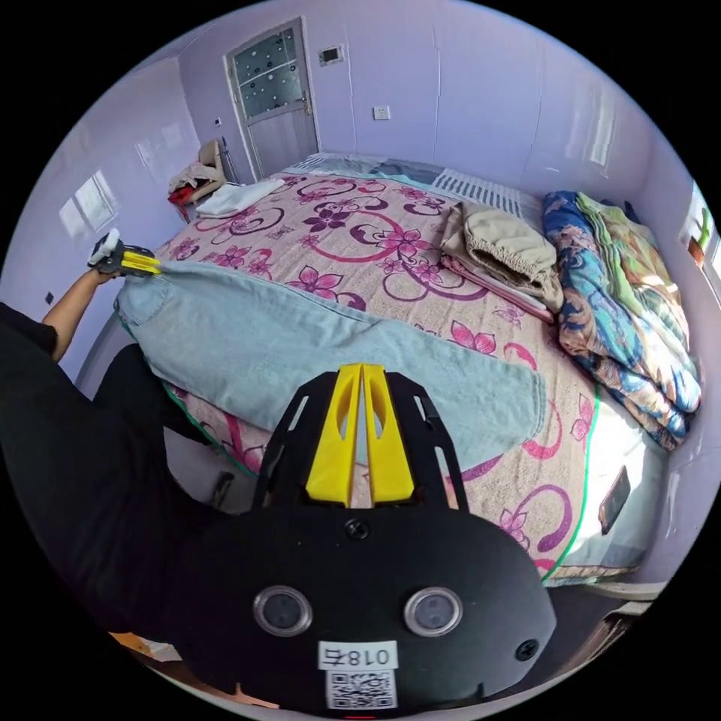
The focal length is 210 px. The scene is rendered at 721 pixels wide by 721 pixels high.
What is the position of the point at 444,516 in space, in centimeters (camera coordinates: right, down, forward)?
(2.2, 4.0, 4.7)

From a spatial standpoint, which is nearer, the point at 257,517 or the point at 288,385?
the point at 257,517

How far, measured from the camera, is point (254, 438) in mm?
321

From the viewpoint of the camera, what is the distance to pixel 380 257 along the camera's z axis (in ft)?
1.61

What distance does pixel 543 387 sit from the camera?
0.33 metres

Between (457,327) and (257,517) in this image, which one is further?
(457,327)

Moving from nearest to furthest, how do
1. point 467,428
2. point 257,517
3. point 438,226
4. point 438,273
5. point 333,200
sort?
point 257,517 < point 467,428 < point 438,273 < point 438,226 < point 333,200

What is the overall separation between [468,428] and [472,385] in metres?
0.07

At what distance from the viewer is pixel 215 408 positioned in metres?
0.34

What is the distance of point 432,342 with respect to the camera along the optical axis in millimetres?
373

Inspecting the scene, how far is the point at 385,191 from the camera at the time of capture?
681 millimetres

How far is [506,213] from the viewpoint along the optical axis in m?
0.49

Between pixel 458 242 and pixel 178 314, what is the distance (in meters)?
0.73

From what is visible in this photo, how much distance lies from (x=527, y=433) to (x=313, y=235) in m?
0.72

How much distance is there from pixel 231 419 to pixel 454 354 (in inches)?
16.45

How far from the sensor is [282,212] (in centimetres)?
64.3

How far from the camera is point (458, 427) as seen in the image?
31.0 cm

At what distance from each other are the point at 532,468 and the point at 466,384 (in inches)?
7.76

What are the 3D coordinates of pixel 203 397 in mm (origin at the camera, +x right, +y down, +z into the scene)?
(-310, 60, 344)

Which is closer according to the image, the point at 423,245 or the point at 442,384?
the point at 442,384

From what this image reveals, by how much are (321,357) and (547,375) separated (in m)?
0.46

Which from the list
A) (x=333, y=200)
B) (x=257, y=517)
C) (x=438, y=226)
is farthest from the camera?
(x=333, y=200)

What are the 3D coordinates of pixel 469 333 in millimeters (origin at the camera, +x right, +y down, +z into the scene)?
(213, -66, 389)
